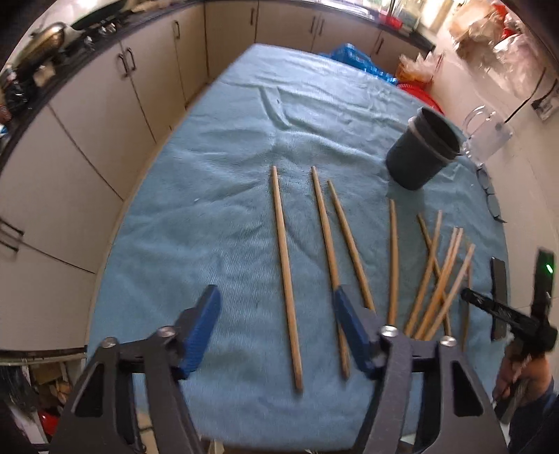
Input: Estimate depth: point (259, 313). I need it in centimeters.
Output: Somewhere near 18.7 cm.
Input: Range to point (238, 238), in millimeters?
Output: 210 mm or so.
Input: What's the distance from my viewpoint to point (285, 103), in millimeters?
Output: Depth: 294 mm.
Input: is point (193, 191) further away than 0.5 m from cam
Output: No
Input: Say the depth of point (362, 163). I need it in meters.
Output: Approximately 0.270 m.
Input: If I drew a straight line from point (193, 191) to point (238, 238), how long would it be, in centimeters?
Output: 7.4 cm
